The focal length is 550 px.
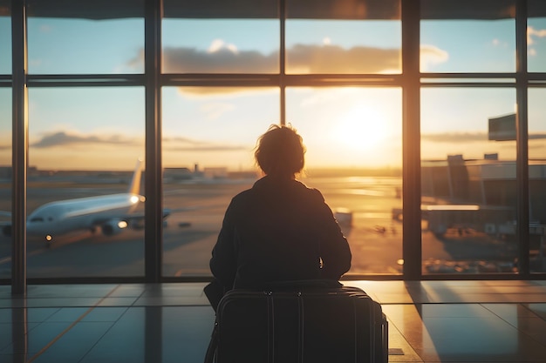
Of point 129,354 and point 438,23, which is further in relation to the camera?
point 438,23

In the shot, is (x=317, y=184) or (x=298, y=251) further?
(x=317, y=184)

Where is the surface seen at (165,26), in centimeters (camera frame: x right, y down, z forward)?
(-133, -192, 678)

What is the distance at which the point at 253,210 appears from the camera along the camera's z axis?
2227 mm

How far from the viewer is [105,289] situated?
6324mm

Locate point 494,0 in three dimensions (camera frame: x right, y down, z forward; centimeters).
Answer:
(281, -231, 696)

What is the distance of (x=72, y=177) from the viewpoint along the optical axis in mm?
6797

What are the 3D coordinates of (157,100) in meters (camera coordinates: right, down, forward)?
(-1.42, -1.00, 6.75)

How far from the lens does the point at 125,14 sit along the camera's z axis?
22.2 ft

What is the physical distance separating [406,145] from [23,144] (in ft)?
14.9

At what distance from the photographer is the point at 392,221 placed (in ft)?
22.7

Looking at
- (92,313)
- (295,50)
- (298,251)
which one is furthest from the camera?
(295,50)

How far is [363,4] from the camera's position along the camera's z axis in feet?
22.7

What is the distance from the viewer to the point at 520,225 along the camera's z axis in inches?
275

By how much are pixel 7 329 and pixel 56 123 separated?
9.59 ft

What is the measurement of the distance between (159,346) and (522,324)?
10.2 feet

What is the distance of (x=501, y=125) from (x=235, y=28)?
360 centimetres

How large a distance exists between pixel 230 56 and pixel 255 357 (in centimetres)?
533

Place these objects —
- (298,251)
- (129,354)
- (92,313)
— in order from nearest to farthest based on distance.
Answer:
(298,251), (129,354), (92,313)

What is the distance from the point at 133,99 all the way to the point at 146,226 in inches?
62.1

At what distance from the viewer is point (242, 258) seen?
2.23m

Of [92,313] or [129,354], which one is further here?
[92,313]

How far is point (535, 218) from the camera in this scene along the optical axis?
705cm
